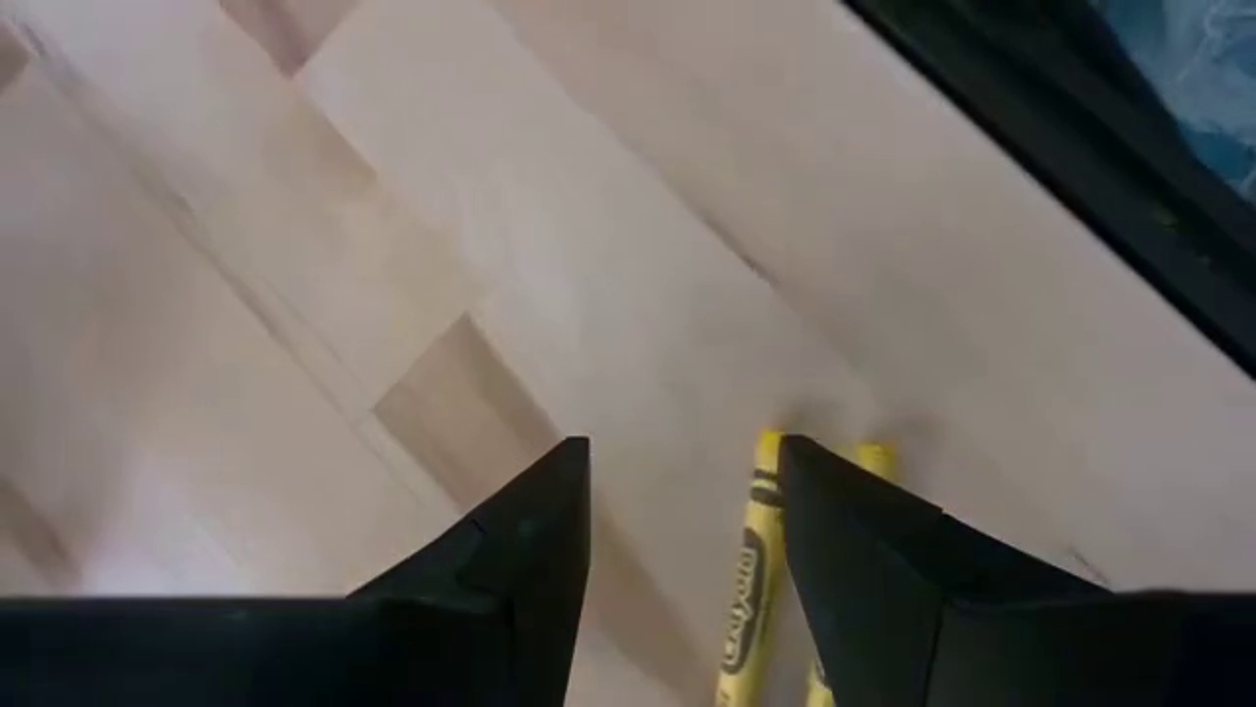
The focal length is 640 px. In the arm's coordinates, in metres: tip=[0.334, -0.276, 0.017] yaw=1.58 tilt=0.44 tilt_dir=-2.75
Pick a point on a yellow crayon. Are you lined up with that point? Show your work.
Yellow crayon: at (748, 588)
Where the gripper would land: (701, 456)
Offset right in the image: about 0.010 m
Offset up in the image: about -0.025 m
Image right, in the arm's axes = (cos(yaw), sin(yaw)) = (cos(1.58), sin(1.58)) = (-0.009, 1.000)
Image up, in the arm's axes = (-sin(yaw), cos(yaw)) = (-1.000, -0.009)
Move = offset right * image right + offset up * image up = 0.010 * (-0.009, 1.000) + (-0.025) * (-1.000, -0.009) = (0.025, 0.010) m
Goal = tip + move = (0.334, -0.276) + (0.025, 0.010) = (0.359, -0.266) m
Distance to move = sqrt(0.025^2 + 0.010^2) = 0.027 m
Lined up (within 0.02 m)? 0.027 >= 0.02, so no
